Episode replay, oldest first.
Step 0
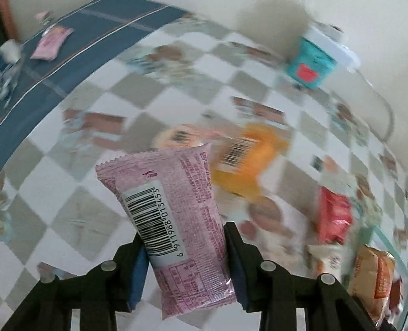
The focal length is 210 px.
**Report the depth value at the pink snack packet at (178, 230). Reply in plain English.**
The pink snack packet at (178, 230) is at a depth of 9.0 centimeters.

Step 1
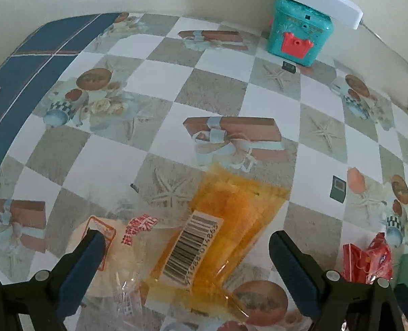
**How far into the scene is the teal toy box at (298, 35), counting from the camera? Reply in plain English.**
Measured from the camera, the teal toy box at (298, 35) is 20.6 centimeters away.

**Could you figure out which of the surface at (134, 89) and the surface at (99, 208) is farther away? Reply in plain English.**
Between the surface at (134, 89) and the surface at (99, 208), the one lying at greater depth is the surface at (134, 89).

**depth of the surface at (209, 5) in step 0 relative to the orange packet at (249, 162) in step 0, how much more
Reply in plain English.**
The front-to-back separation from the orange packet at (249, 162) in step 0 back to the surface at (209, 5) in step 0 is 17.1 centimeters.

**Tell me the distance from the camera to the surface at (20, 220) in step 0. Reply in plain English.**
The distance from the camera to the surface at (20, 220) in step 0 is 16.1 centimeters.

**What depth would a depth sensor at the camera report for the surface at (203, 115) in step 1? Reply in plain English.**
The distance from the camera to the surface at (203, 115) in step 1 comes out to 19.9 centimeters.

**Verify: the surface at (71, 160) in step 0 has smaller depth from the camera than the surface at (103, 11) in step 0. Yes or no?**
Yes

